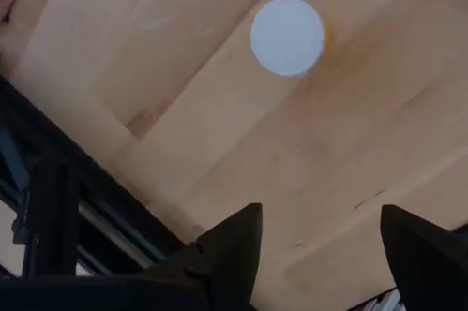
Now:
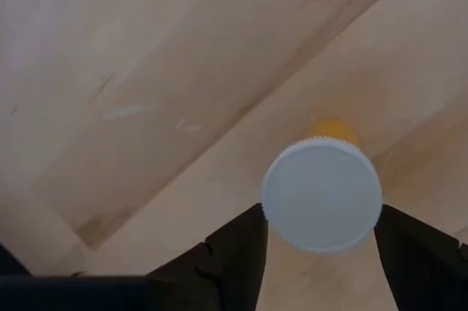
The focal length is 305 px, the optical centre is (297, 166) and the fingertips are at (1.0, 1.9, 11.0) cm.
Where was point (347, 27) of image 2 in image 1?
out of view
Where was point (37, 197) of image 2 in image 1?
[95, 99]
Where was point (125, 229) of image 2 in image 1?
[161, 122]
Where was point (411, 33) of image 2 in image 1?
out of view
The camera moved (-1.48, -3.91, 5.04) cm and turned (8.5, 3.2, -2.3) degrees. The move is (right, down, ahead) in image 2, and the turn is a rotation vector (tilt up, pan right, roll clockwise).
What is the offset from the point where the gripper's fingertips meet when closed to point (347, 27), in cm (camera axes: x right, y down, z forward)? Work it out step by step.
Same point in image 1: out of view, so can't triangulate
Depth by eye ≈ 12.6 cm
Right of the camera = (x - centre x) × depth / focal length = (347 - 297) × 12.6 / 305 = 2.1 cm
Down from the camera = (y - centre y) × depth / focal length = (27 - 166) × 12.6 / 305 = -5.7 cm
From the fingertips = (right, down, depth) - fingertips = (2.1, -5.7, 12.6) - (1.0, 1.9, 11.0) = (1.1, -7.6, 1.6) cm
Is that point where the fingertips would close? no
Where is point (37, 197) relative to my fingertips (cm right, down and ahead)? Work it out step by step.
Same point in image 1: (95, 99)
Lens distortion: small
Without the rotation = (95, 99) rotated by (-8.5, -3.2, 2.3) degrees = (77, 135)
Disparity in y = 135 - 197 = -62 px
Pixels from centre = 135 - 166 = -31 px
Depth = (focal length × move down - pixels from centre × move ahead) / disparity = (305 × (-3.91) - (-31) × 5.04) / (-62) = (-1192.55 - (-156.24)) / (-62) = -1036.31 / (-62) = 16.7 cm
Right of the camera ≈ -14.5 cm
Down from the camera ≈ 1.7 cm
From the fingertips = (right, down, depth) - fingertips = (-14.5, 1.7, 16.7) - (1.0, 1.9, 11.0) = (-15.5, -0.2, 5.7) cm
Is that point where the fingertips would close? no
